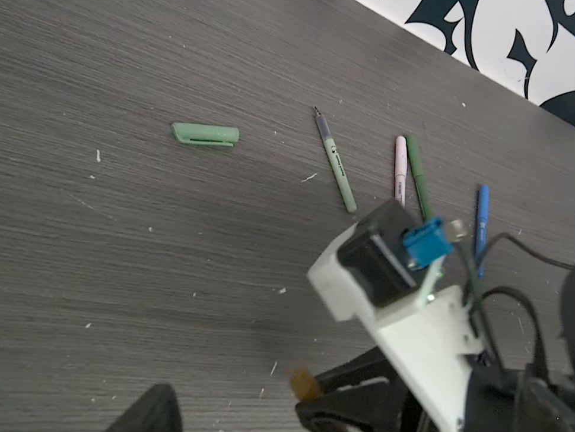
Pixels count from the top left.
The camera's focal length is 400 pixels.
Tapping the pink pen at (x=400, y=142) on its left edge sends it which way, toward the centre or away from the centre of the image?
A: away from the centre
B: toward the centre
A: away from the centre
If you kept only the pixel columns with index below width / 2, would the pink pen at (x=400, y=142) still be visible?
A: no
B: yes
A: no
